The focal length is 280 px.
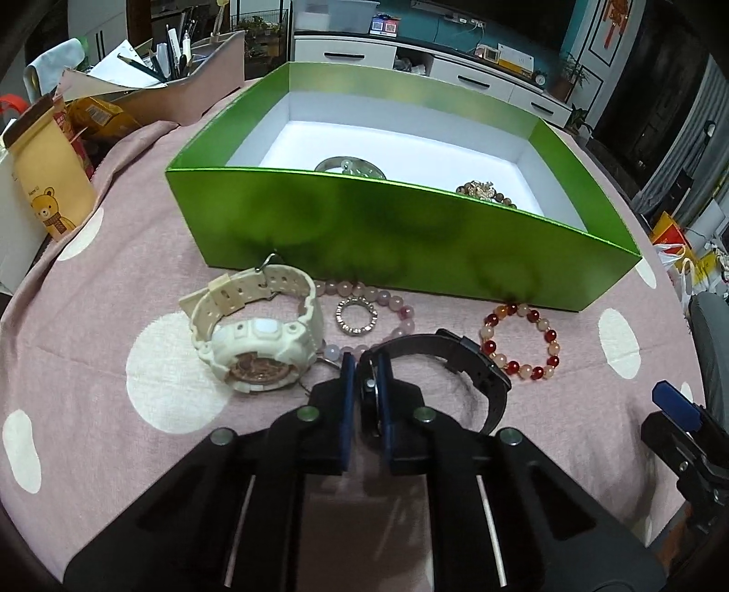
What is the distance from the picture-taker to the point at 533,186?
24.7 centimetres

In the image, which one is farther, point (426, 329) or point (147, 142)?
point (147, 142)

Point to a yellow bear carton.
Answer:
[49, 182]

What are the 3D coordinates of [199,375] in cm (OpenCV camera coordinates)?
(-8.4, 4.5, 12.1)

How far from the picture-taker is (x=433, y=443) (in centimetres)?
6.6

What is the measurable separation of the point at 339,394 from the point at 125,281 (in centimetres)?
16.7

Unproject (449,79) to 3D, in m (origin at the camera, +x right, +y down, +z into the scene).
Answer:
(0.541, -1.337, 1.355)

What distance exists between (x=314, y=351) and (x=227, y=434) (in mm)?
59

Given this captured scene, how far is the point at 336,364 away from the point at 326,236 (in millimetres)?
62

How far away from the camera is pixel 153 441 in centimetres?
9.6

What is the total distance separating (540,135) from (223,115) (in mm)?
297

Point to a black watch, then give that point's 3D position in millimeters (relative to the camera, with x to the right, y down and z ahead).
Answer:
[460, 360], at (48, 36, 131)

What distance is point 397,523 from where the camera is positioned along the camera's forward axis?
0.096 meters

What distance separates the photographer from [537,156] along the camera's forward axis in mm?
235

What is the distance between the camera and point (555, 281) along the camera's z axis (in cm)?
14.3

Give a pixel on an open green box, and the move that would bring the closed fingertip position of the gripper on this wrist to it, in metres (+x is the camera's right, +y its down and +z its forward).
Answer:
[387, 228], offset (0.010, -0.061, -0.010)

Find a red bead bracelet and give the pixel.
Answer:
[524, 342]

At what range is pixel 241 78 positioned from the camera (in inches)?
12.86

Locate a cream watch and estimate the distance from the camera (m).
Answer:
(259,333), 0.098 m

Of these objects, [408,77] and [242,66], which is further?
[242,66]

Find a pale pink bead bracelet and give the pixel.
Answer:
(392, 305)

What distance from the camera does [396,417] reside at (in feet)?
0.254
